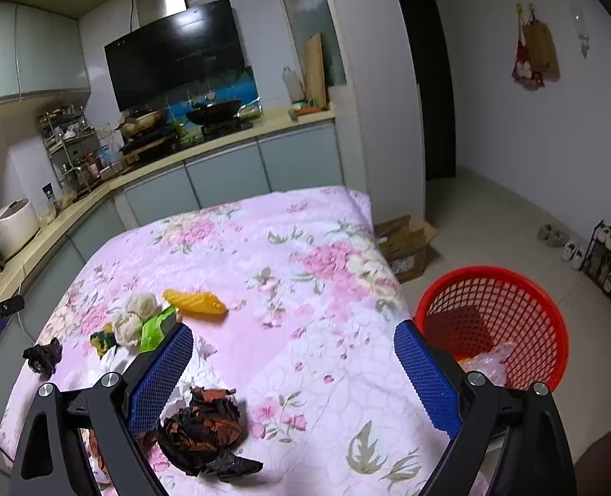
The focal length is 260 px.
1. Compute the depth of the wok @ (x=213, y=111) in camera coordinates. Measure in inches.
45.2in
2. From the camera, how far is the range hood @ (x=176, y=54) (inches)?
43.7in
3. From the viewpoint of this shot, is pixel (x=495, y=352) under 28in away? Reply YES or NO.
YES
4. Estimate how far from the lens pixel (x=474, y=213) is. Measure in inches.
62.3in
